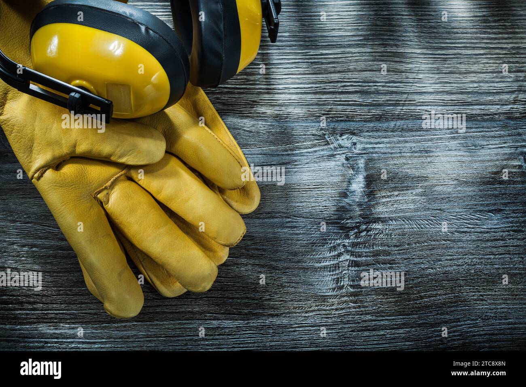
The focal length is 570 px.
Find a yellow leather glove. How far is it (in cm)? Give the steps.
Position in the image: (187, 204)
Edges: (171, 296), (208, 98)
Apparent span = √((208 − 171)² + (296 − 98)²) = 201 px
Actual span ≈ 12.9 cm
Depth = focal length × actual span / apparent span = 570 × 12.9 / 201 = 36.6 cm
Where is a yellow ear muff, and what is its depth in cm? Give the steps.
Position in the image: (102, 66)
Edges: (33, 35), (168, 96)
Apparent span = √((168 − 33)² + (96 − 35)²) = 148 px
Actual span ≈ 7.5 cm
Depth = focal length × actual span / apparent span = 570 × 7.5 / 148 = 28.9 cm
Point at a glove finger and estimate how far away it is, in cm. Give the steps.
Position in the image: (92, 237)
Edges: (60, 166), (130, 316)
Apparent span = √((130 − 60)² + (316 − 166)²) = 166 px
Actual span ≈ 9.8 cm
Depth = focal length × actual span / apparent span = 570 × 9.8 / 166 = 33.7 cm
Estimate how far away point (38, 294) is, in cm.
40.0
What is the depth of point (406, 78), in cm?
41.1
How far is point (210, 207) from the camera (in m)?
0.360
